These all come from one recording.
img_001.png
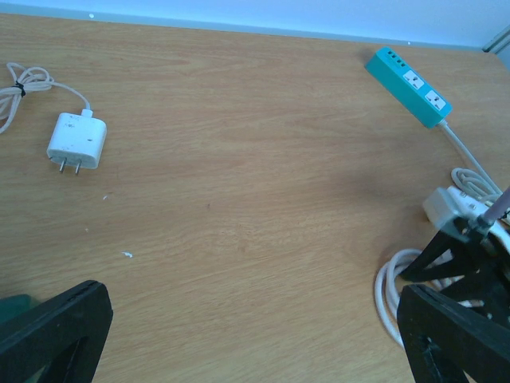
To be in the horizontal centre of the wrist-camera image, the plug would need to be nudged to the right.
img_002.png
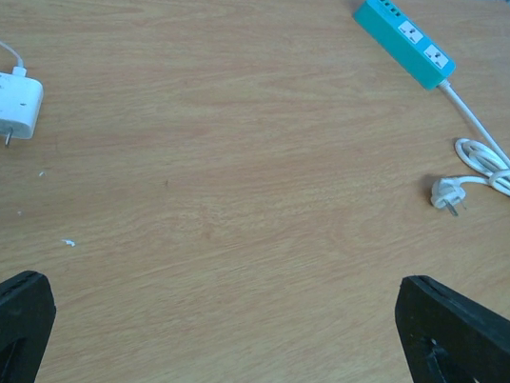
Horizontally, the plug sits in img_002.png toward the left.
